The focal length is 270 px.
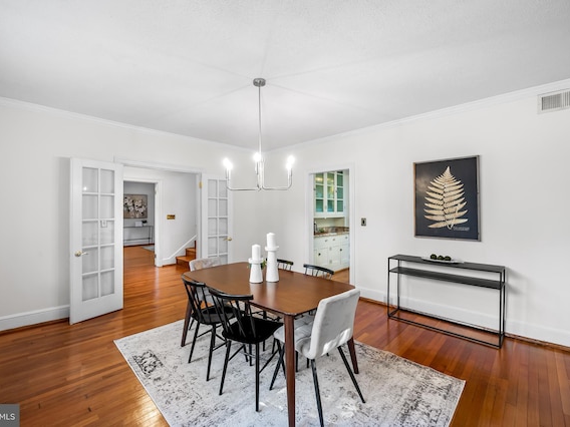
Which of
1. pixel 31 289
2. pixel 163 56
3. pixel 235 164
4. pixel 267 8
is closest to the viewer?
pixel 267 8

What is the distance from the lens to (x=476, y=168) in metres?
3.27

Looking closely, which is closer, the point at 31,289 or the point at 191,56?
the point at 191,56

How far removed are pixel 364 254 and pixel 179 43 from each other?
3.55m

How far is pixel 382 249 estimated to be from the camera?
404 centimetres

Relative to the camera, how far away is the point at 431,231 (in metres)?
3.58

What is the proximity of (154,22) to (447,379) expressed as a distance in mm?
3474

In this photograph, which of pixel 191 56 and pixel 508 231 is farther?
pixel 508 231

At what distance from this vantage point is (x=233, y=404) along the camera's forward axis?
193 cm

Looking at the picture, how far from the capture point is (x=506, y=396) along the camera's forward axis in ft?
6.93

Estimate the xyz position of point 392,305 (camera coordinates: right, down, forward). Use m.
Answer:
(1.52, 1.31, 3.94)

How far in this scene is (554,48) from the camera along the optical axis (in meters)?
2.23

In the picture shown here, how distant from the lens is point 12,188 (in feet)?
9.67

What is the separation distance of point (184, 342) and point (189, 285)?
85cm

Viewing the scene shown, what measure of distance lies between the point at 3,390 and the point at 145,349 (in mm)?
1016

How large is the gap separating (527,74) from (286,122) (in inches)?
99.4

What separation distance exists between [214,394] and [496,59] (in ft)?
11.6

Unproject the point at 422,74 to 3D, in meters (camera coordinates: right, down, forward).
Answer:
(1.27, -1.29, 2.59)

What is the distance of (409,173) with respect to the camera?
378 centimetres

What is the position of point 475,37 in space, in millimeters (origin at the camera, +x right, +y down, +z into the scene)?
(1381, -1287, 2057)

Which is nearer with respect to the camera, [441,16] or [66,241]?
[441,16]

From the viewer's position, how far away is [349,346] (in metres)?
2.32

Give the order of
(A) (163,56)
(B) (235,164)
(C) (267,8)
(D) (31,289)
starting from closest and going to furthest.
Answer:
(C) (267,8), (A) (163,56), (D) (31,289), (B) (235,164)
